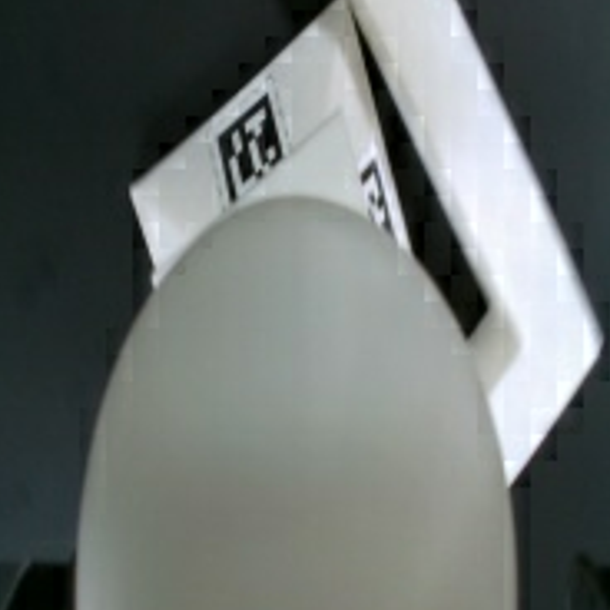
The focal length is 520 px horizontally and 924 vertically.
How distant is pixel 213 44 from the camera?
0.620 feet

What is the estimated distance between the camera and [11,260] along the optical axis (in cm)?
19.6

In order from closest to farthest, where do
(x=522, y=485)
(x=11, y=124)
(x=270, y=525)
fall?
(x=270, y=525), (x=11, y=124), (x=522, y=485)

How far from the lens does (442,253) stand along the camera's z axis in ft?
0.66

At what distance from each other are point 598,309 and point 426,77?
0.10 metres

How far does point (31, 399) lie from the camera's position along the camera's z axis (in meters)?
0.20

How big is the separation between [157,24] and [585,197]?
16.2 centimetres

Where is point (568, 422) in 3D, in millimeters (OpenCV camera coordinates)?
(106, 27, 212)

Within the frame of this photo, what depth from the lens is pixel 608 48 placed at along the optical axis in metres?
0.19

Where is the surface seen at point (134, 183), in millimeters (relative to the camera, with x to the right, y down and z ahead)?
(-63, -25, 194)

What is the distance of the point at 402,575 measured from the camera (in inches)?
2.58

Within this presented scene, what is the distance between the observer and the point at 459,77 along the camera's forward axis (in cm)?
16.3

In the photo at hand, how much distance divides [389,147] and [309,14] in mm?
40

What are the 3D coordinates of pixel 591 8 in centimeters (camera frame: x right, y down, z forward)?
(10.3, -6.0, 19.2)

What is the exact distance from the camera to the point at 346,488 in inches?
2.62

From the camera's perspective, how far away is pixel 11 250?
19.6cm

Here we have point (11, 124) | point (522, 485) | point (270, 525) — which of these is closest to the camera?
point (270, 525)

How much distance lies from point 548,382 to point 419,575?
13.0 centimetres

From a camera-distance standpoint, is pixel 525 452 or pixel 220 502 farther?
pixel 525 452

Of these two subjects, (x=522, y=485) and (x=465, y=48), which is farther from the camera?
(x=522, y=485)

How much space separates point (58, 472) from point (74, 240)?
0.05m

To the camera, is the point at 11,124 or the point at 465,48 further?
the point at 11,124

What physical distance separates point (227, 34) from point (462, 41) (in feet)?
0.27
